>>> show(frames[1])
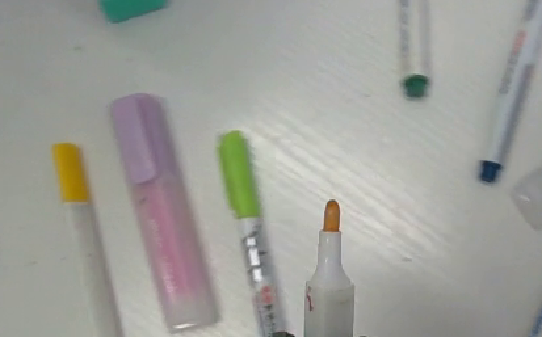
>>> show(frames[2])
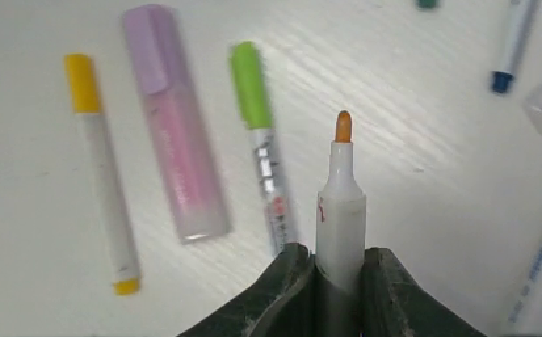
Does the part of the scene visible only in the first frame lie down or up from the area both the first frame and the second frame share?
up

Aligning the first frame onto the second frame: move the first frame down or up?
up

